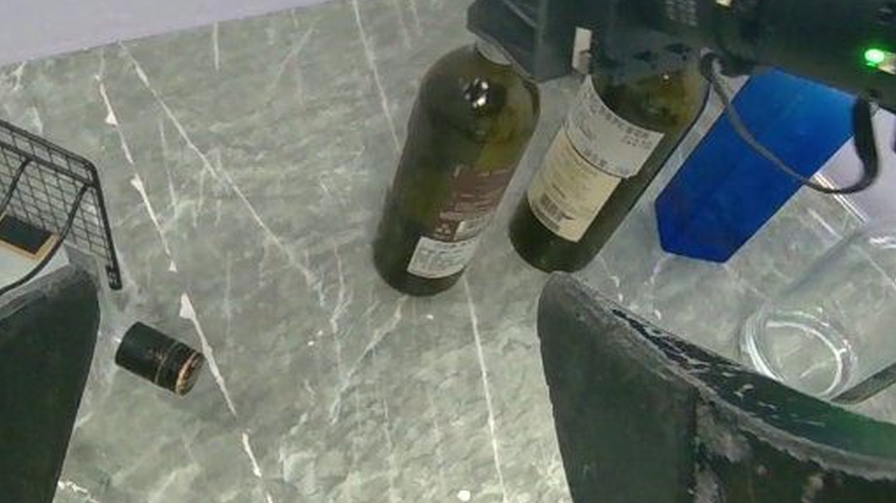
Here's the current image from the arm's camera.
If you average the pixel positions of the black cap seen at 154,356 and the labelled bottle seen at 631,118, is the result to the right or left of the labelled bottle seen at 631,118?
left
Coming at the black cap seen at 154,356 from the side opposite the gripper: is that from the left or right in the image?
left
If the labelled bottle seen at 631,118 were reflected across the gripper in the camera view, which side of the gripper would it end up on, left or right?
left
